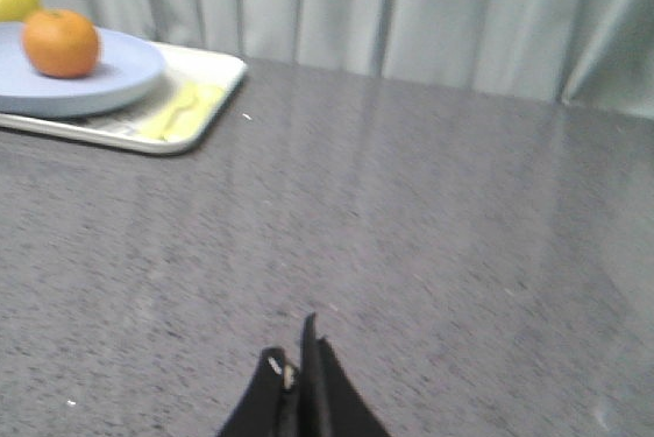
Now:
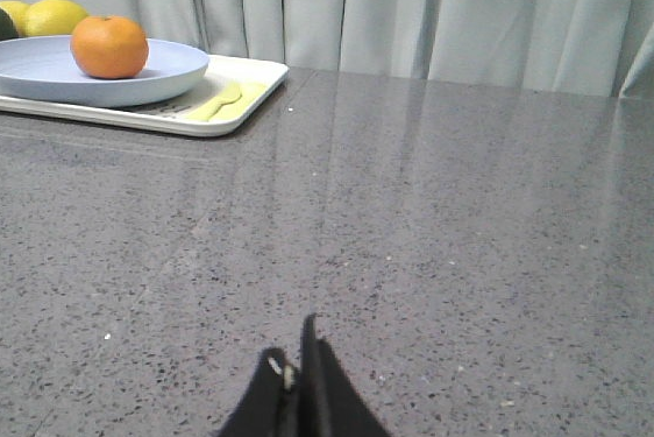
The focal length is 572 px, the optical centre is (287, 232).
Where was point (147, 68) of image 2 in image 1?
[101, 61]
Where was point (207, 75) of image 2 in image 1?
[163, 72]
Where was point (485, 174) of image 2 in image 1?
[429, 199]
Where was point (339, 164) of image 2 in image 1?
[292, 188]
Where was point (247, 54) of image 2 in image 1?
[202, 41]
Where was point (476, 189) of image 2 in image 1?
[419, 218]
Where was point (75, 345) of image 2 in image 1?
[41, 414]
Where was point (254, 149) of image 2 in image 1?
[210, 168]
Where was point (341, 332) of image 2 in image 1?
hidden
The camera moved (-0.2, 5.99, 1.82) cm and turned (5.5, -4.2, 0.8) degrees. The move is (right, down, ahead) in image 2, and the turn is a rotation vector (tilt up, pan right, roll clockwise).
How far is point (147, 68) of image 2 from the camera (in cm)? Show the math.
Match in image 1: (101, 61)
Lens distortion: small
Corrected for the turn = (101, 61) rotated by (-5.5, 4.2, -0.8) degrees = (148, 124)
Shift in y = 124 - 68 = 56 px
Pixels from centre = 124 - 232 = -108 px
Depth = (focal length × move down - pixels from centre × move ahead) / shift = (572 × 5.99 - (-108) × 1.82) / 56 = (3426.28 - (-196.56)) / 56 = 3622.84 / 56 = 64.7 cm
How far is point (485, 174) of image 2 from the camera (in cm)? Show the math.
Match in image 1: (429, 199)
Lens distortion: small
Corrected for the turn = (429, 199) rotated by (-5.5, 4.2, -0.8) degrees = (474, 252)
Shift in y = 252 - 174 = 78 px
Pixels from centre = 252 - 232 = 20 px
Depth = (focal length × move down - pixels from centre × move ahead) / shift = (572 × 5.99 - 20 × 1.82) / 78 = (3426.28 - 36.4) / 78 = 3389.88 / 78 = 43.5 cm
